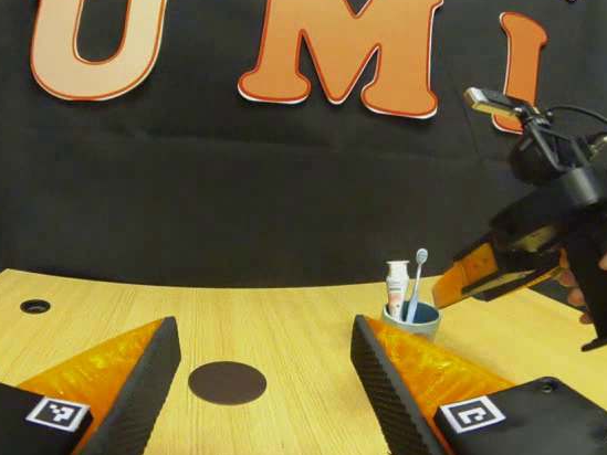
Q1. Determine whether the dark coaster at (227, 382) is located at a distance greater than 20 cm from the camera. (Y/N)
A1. Y.

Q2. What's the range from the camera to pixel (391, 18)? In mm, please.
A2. 559 mm.

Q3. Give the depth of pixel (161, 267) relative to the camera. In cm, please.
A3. 65.9 cm.

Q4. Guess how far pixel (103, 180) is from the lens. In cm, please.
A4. 56.6 cm.

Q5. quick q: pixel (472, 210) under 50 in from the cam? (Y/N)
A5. Y.

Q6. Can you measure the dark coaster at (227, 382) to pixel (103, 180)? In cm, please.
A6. 44.9 cm.

